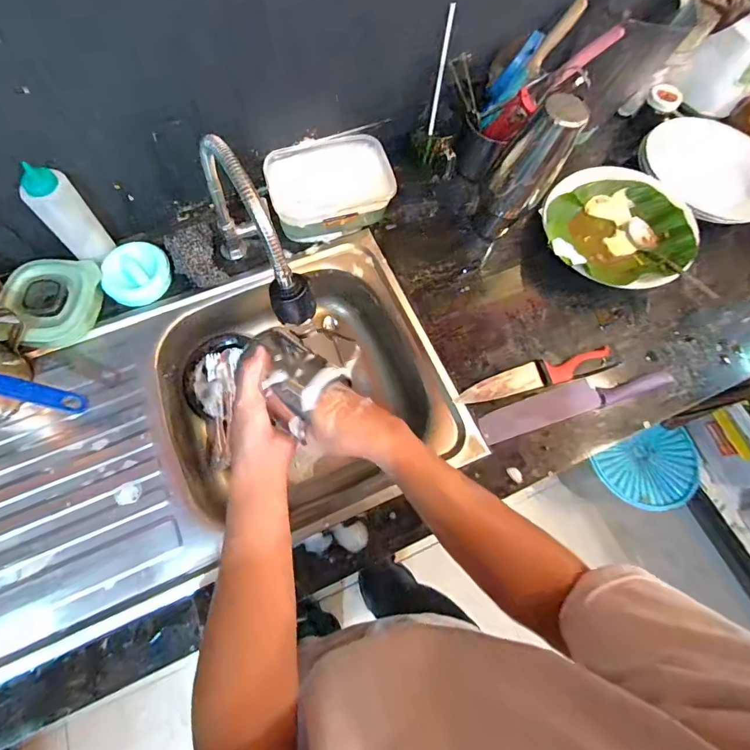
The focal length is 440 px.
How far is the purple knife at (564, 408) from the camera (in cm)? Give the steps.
Opposite edges: (481, 433), (666, 371)
Real span across the view ≈ 28.2 cm
Span in the image = √((666 − 481)² + (433 − 371)²) = 195 px
Distance from the camera = focal length × real span / span in the image = 440 × 28.2 / 195 = 63.6 cm
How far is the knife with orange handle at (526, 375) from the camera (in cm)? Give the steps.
Opposite edges: (458, 400), (611, 352)
Real span across the view ≈ 23.9 cm
Span in the image = √((611 − 458)² + (400 − 352)²) = 160 px
Distance from the camera = focal length × real span / span in the image = 440 × 23.9 / 160 = 65.7 cm
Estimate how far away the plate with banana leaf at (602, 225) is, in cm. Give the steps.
Opposite edges: (542, 228), (698, 229)
Real span across the view ≈ 25.9 cm
Span in the image = √((698 − 542)² + (229 − 228)²) = 156 px
Distance from the camera = focal length × real span / span in the image = 440 × 25.9 / 156 = 73.1 cm
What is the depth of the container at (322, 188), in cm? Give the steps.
Opposite edges: (271, 205), (392, 168)
Real span across the view ≈ 21.1 cm
Span in the image = √((392 − 271)² + (205 − 168)²) = 127 px
Distance from the camera = focal length × real span / span in the image = 440 × 21.1 / 127 = 73.1 cm
